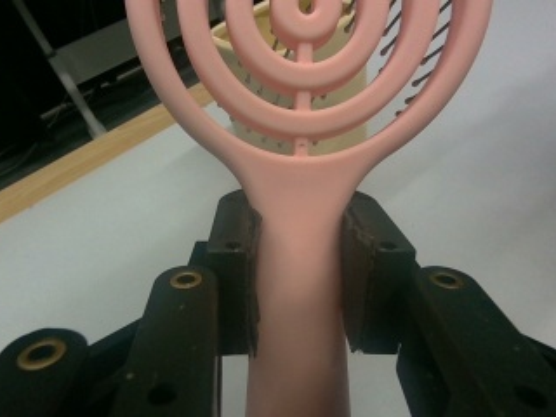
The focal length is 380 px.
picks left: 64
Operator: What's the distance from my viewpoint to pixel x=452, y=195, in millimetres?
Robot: 263 mm.
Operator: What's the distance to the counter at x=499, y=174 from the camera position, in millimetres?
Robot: 268 mm.
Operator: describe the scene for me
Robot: A black two-jaw gripper is closed on the handle of a pink brush with a ringed, open head and dark bristles. Behind it, a cream container stands on a white surface with a wood-coloured edge. The area past the edge is dark.
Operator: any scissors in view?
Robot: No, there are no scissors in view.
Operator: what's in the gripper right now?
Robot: The handle of a pink hairbrush.
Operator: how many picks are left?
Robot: There are 64 picks left.
